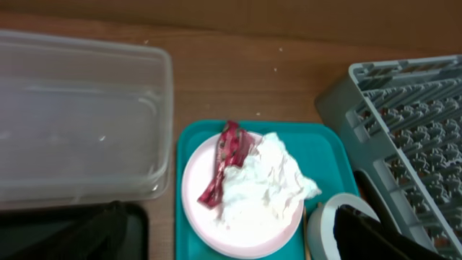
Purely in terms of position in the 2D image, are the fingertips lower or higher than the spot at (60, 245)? Higher.
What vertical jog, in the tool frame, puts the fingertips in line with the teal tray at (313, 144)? 14.2 cm down.
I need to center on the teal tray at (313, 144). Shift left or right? Right.
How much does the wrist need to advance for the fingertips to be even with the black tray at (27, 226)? About 12.9 cm.
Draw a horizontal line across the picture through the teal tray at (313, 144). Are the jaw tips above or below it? Below.
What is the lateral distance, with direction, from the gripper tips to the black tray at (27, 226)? 24.5 cm to the left.
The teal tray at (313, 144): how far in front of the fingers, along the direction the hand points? About 31.0 cm.
